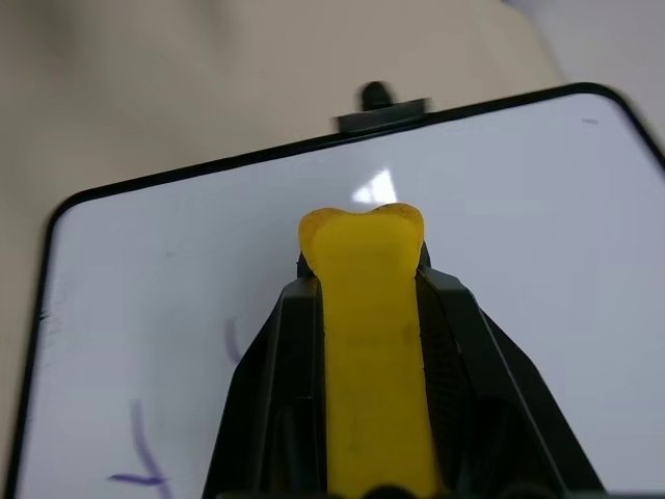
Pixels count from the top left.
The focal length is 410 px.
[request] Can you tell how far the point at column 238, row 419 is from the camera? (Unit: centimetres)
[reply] 6.1
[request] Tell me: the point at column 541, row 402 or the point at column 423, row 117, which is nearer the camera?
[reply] point at column 541, row 402
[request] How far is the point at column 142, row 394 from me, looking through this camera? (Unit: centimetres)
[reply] 12.7
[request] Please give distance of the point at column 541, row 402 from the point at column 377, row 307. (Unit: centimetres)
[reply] 3.5
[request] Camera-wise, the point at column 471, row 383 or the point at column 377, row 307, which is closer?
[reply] point at column 471, row 383
